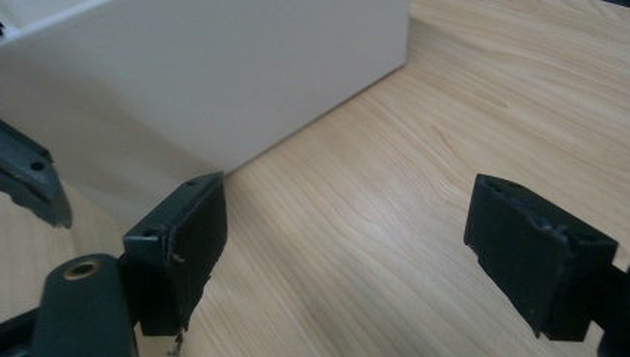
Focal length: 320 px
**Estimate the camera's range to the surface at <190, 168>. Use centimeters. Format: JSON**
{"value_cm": 23.0}

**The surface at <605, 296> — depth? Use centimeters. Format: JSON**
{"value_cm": 6.3}

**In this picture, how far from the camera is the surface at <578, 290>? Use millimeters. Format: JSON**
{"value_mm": 66}

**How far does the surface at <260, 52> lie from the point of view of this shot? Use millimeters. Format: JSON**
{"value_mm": 208}

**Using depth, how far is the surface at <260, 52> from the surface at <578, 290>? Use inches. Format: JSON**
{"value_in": 7.8}

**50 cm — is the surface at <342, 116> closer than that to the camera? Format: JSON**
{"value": true}

